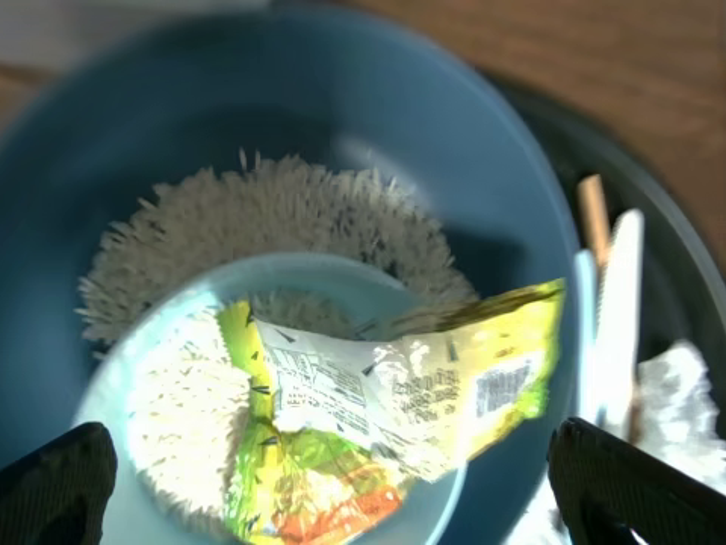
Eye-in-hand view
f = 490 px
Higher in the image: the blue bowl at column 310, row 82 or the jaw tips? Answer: In the image, the blue bowl at column 310, row 82 appears higher than the jaw tips.
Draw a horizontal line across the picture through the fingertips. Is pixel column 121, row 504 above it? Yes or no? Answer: No.
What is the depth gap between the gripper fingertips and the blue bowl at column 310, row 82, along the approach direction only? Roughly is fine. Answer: Estimated 10 cm.
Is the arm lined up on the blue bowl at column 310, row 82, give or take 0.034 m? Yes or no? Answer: No
